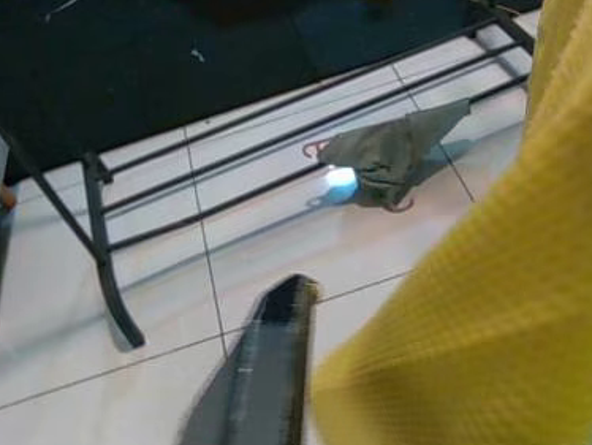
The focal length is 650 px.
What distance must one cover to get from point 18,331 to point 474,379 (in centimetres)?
125.3

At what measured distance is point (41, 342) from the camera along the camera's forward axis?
3.832 feet

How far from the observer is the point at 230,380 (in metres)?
0.077

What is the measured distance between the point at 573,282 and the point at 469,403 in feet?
0.055

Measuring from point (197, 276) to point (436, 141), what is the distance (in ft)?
1.782

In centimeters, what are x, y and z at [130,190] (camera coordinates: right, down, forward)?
(-34.9, -6.9, 137.5)

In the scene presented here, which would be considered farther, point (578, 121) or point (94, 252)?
point (94, 252)

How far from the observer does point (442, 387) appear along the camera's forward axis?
0.233 feet

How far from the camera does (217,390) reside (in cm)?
7.8

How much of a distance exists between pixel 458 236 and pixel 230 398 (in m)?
0.032

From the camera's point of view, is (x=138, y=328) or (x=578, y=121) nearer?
(x=578, y=121)

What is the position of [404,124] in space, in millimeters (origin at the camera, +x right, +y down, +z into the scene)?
(217, -198, 1267)

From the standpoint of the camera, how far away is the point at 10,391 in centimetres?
111.5

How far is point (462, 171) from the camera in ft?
4.349

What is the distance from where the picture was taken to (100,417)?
3.469 ft

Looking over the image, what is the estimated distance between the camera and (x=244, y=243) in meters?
1.254

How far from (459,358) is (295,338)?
2.2 cm

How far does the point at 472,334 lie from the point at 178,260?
1204 mm

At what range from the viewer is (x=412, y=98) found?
143.9cm

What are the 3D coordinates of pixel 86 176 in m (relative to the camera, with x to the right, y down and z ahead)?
(-0.403, -0.090, 1.258)
